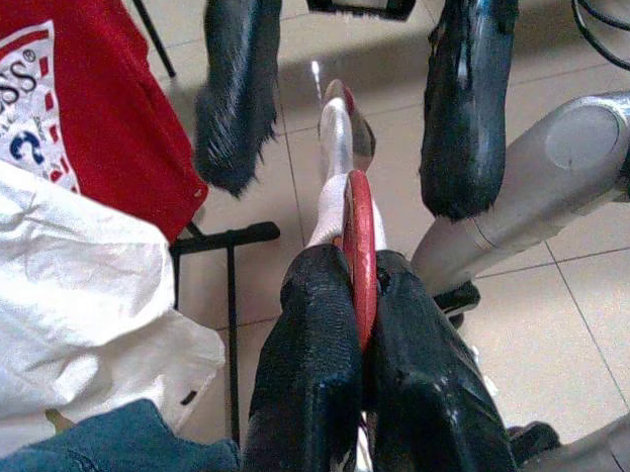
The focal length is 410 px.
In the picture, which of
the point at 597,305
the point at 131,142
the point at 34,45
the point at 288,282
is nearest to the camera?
the point at 288,282

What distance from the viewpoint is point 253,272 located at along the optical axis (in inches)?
39.12

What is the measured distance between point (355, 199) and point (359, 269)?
0.01 meters

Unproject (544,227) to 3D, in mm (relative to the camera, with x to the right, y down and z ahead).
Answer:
(222, -8, 396)

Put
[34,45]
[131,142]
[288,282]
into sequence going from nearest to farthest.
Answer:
[288,282]
[34,45]
[131,142]

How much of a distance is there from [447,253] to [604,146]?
0.735ft

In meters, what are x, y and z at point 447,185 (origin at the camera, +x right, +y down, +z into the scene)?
(0.030, -0.012, 0.094)

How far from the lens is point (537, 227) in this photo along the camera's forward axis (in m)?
0.40

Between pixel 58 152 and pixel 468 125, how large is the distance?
582mm

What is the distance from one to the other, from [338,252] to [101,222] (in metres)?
0.38

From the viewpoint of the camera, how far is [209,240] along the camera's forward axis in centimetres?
101.9

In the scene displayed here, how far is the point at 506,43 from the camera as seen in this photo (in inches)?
3.92

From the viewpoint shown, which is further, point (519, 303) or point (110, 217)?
point (519, 303)

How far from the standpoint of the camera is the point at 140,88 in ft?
1.87

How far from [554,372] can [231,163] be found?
938 millimetres

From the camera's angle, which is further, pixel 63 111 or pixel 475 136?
pixel 63 111

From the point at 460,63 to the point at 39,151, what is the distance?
571 millimetres

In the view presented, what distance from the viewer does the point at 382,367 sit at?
0.200 ft

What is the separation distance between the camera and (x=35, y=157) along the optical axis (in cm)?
51.5

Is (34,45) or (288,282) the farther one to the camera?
(34,45)

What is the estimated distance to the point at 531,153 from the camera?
356 mm

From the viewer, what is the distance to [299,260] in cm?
8.2

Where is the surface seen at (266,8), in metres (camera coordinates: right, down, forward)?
(-0.012, -0.055, 0.099)
